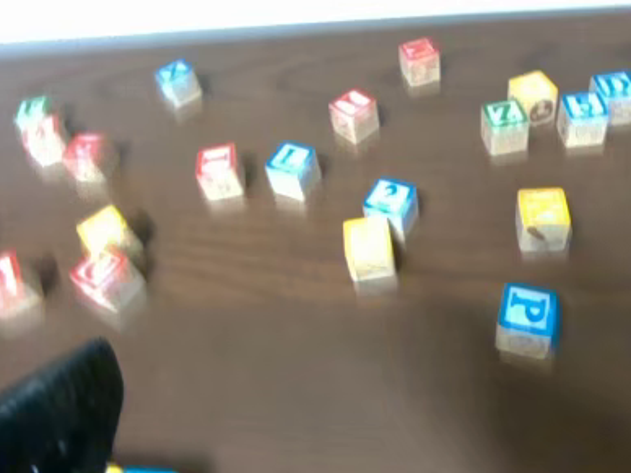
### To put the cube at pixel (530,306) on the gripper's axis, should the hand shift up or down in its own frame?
down

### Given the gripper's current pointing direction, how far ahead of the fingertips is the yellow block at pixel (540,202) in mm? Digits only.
243

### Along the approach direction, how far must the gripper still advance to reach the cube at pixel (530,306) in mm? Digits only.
175

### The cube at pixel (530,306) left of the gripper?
No.

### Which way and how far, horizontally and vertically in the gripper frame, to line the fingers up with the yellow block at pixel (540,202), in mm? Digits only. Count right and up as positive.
108, -86

